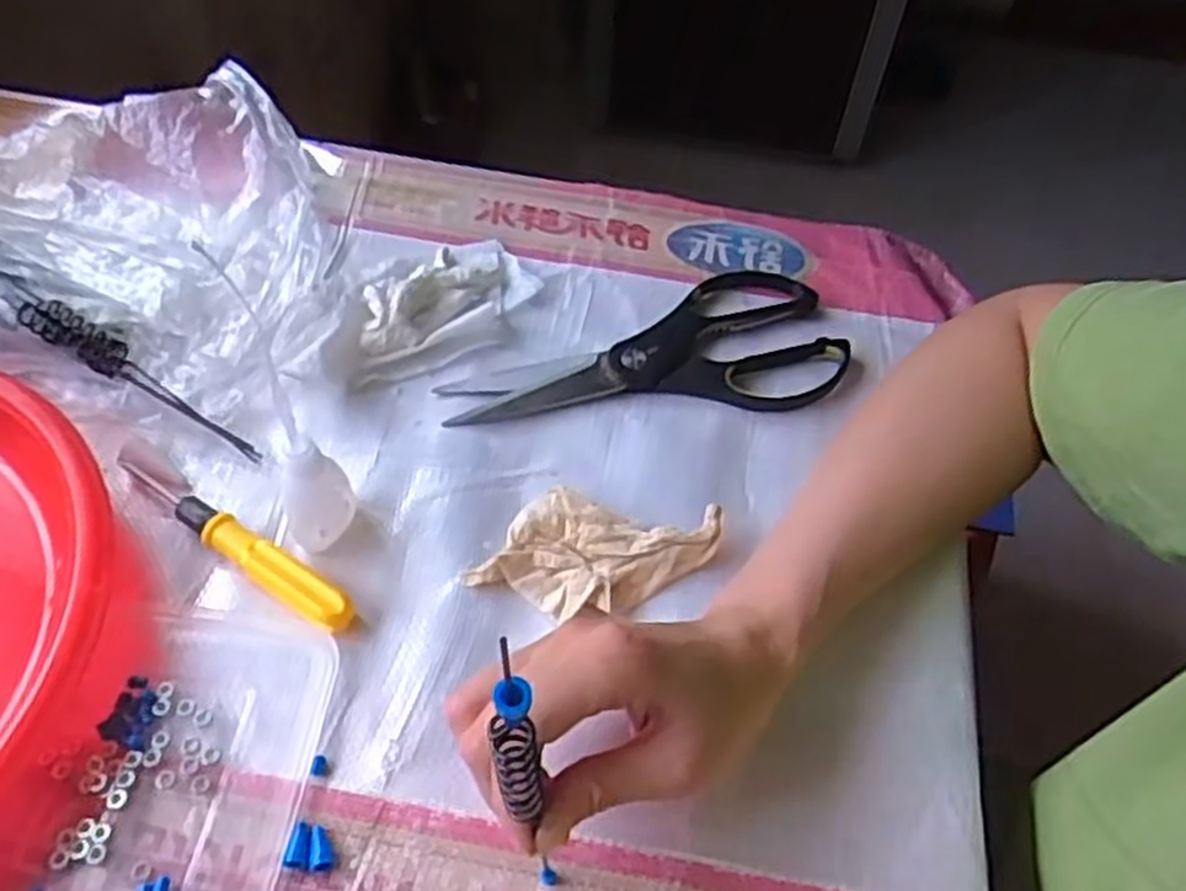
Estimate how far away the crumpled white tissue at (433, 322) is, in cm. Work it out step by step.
Edges: (356, 339), (542, 282)
Actual size across the line of sight: about 10.7 cm
Size in the image = sqrt((542 - 356)^2 + (339 - 282)^2) = 195 px
Focal length: about 930 px
Depth = focal length * actual size / size in the image = 930 * 10.7 / 195 = 51.0 cm
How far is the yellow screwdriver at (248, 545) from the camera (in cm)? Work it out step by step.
Edges: (118, 455), (351, 627)
Actual size across the line of sight: about 13.1 cm
Size in the image = sqrt((351 - 118)^2 + (627 - 455)^2) = 290 px
Depth = focal length * actual size / size in the image = 930 * 13.1 / 290 = 42.0 cm
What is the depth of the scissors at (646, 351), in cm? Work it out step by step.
Edges: (435, 390), (846, 372)
Actual size across the line of sight: about 22.6 cm
Size in the image = sqrt((846 - 435)^2 + (390 - 372)^2) = 411 px
Depth = focal length * actual size / size in the image = 930 * 22.6 / 411 = 51.1 cm
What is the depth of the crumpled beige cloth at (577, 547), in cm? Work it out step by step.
Edges: (464, 583), (723, 513)
Actual size across the line of sight: about 12.3 cm
Size in the image = sqrt((723 - 464)^2 + (583 - 513)^2) = 268 px
Depth = focal length * actual size / size in the image = 930 * 12.3 / 268 = 42.7 cm
